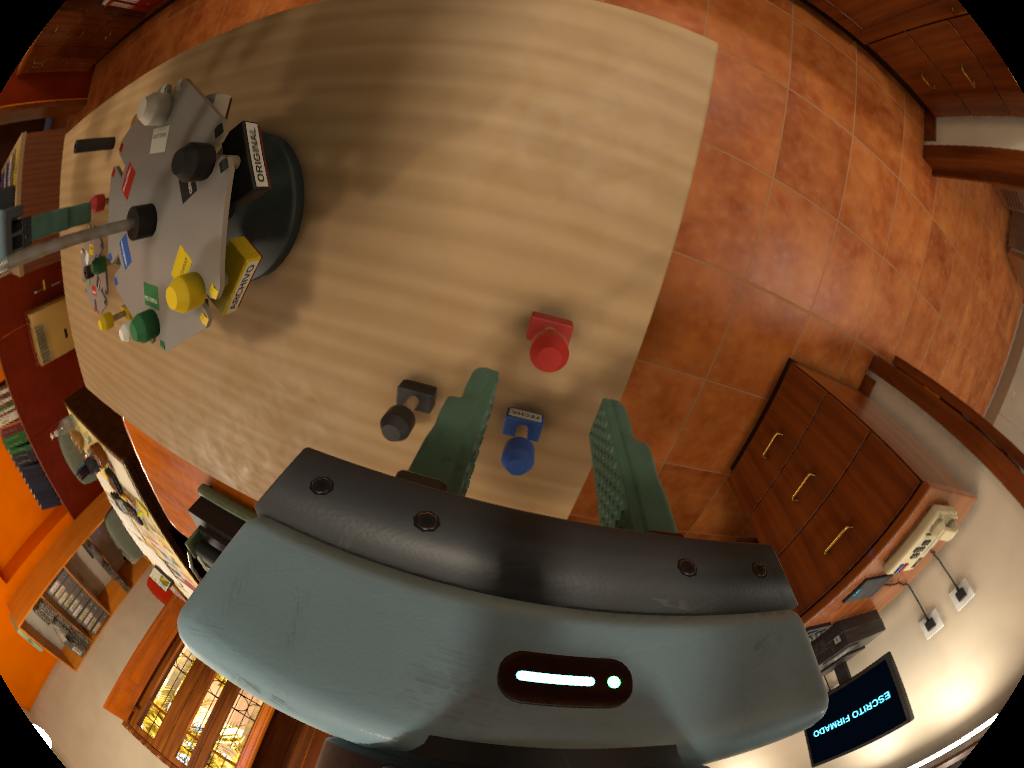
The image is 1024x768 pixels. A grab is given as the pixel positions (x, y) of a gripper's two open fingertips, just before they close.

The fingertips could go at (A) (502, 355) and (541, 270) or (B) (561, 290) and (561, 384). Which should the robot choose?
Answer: B

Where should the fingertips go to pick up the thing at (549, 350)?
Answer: [[516, 338], [584, 340]]

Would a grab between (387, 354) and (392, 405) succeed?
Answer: No

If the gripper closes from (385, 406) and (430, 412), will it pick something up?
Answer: Yes

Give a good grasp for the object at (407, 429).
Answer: [[384, 392], [431, 425]]

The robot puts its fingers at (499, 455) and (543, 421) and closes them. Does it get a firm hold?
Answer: Yes

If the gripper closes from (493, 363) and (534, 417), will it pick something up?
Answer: No

